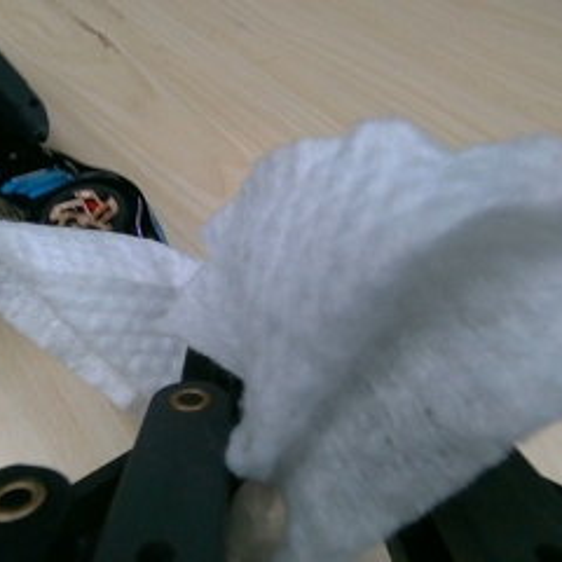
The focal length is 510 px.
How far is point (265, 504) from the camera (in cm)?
7.0
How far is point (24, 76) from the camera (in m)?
0.28
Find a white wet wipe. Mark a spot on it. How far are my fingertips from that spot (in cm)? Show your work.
Where the fingertips would meet: pixel (273, 310), depth: about 11.2 cm
White wet wipe: pixel (394, 317), depth: about 6.2 cm
Forward = object depth - fingertip depth = 6.2 - 11.2 = -5.0 cm
Right of the fingertips: about 1.1 cm
Down from the fingertips: about -0.2 cm
Total distance = sqrt(forward^2 + right^2 + down^2) = sqrt((-5.0)^2 + 1.1^2 + (-0.2)^2) = 5.1 cm
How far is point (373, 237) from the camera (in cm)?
6.3
